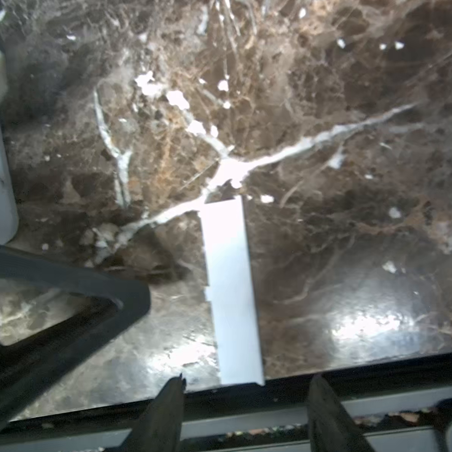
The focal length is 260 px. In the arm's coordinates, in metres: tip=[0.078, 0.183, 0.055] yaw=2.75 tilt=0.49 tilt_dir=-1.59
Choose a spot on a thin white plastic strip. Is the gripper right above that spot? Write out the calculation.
Thin white plastic strip: at (229, 290)
Where the gripper would land: (263, 331)
Offset right in the picture ≈ -0.019 m
Offset up in the picture ≈ 0.020 m
Picture right, in the arm's axes = (cos(yaw), sin(yaw)) = (cos(2.75), sin(2.75)) = (-0.924, 0.382)
Picture up, in the arm's axes = (-sin(yaw), cos(yaw)) = (-0.382, -0.924)
Move = offset right × picture right + offset up × picture up = -0.019 × (-0.924, 0.382) + 0.020 × (-0.382, -0.924) = (0.010, -0.026) m
Goal = tip + move = (0.078, 0.183) + (0.010, -0.026) = (0.088, 0.157) m
Distance to move = √(0.010² + (-0.026)²) = 0.028 m
Lined up (within 0.02 m)? 0.028 ≥ 0.02, so no
